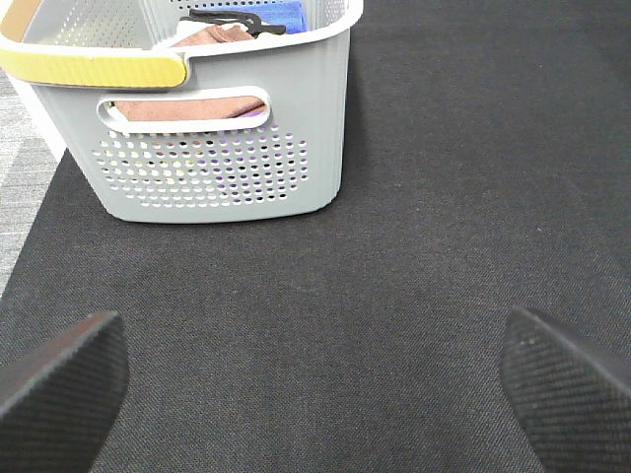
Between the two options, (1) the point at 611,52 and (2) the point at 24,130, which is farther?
(2) the point at 24,130

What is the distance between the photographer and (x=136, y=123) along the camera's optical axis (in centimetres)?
34.2

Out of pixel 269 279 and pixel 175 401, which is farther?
pixel 269 279

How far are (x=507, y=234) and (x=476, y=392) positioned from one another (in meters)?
0.147

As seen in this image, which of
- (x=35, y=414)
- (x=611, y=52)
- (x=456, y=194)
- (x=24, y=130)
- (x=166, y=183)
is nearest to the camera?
(x=35, y=414)

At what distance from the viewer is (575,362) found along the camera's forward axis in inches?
3.53

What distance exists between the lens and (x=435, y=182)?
46.7 centimetres

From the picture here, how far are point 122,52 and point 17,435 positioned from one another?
26.1cm

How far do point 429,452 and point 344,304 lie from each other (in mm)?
119

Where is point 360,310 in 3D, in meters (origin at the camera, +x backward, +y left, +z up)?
(-0.383, -0.037, -0.076)

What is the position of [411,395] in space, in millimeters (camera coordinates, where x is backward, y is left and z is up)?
(-342, -68, -126)

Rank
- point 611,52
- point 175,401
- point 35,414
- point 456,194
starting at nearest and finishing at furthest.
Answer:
point 35,414, point 175,401, point 456,194, point 611,52

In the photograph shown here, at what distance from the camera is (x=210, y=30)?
0.517m

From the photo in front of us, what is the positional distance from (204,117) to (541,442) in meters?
0.307

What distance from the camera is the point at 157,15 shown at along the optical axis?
57.1cm

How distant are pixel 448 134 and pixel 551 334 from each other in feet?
1.427

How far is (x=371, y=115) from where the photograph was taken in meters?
0.533

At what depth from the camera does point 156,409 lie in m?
0.341

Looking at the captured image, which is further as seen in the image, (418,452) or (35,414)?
(418,452)

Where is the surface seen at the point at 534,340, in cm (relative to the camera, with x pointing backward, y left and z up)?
(-10.3, -4.6, -2.6)

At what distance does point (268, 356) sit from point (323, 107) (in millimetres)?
187

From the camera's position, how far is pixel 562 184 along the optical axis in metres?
0.458

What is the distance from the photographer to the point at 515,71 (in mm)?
574
